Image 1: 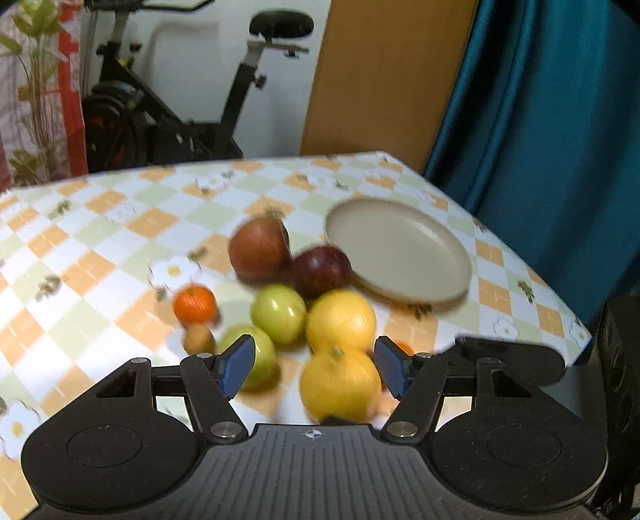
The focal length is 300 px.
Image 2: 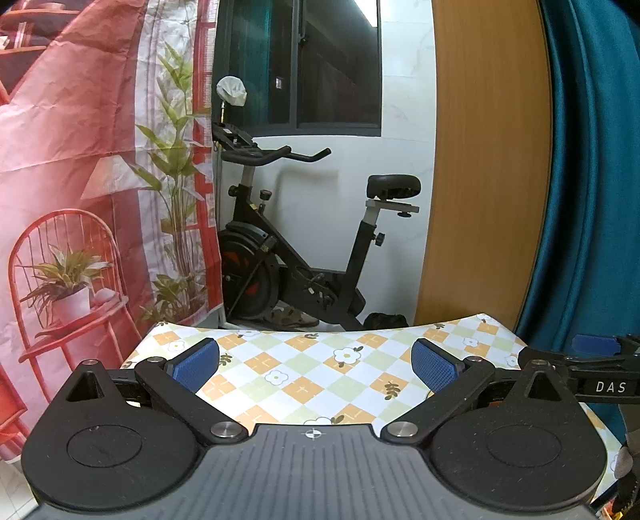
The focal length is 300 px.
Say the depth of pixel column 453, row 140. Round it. 61 cm.
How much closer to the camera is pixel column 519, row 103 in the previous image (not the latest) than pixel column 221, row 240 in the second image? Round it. 94 cm.
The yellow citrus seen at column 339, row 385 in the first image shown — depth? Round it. 17 cm.
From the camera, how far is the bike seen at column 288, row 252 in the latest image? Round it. 127 cm.
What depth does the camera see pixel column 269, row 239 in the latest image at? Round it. 128 cm.
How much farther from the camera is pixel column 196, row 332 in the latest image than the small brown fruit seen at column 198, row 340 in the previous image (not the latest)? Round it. 44 cm.
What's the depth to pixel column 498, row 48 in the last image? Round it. 47 cm.
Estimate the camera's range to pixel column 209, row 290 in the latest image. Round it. 125 cm.
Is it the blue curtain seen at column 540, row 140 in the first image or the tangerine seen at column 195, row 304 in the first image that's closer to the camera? The tangerine.
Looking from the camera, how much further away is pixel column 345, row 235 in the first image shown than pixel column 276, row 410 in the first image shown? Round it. 17 cm.
